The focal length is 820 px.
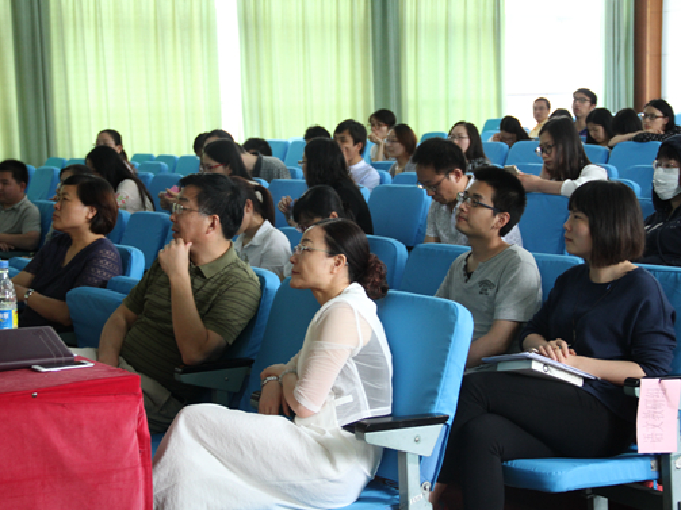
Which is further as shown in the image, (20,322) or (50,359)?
(20,322)

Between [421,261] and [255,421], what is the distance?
1057 mm

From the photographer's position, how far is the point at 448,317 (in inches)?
71.9

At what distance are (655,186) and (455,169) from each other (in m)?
0.86

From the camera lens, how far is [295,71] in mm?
10873

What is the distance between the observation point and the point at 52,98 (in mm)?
9640

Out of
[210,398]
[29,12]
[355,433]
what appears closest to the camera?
[355,433]

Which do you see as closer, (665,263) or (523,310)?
(523,310)

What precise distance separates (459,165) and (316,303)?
156 centimetres

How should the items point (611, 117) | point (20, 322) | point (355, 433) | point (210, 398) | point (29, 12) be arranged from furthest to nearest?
1. point (29, 12)
2. point (611, 117)
3. point (20, 322)
4. point (210, 398)
5. point (355, 433)

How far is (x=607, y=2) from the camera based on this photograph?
483 inches

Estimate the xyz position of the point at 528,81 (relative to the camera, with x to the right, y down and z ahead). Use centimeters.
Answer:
(290, -267, 1259)

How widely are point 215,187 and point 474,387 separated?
1045 mm

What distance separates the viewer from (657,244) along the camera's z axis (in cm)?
299

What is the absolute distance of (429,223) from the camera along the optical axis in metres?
3.80

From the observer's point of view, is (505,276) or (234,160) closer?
(505,276)

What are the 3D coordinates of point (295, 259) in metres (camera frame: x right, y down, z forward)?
(-0.11, 0.01, 2.05)

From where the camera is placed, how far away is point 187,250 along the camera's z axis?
2.41m

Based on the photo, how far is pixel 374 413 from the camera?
6.10 feet

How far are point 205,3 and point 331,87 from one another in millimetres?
2010

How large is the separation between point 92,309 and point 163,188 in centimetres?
331

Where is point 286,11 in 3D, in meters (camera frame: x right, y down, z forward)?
(-0.71, -3.19, 10.68)

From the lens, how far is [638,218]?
7.02ft
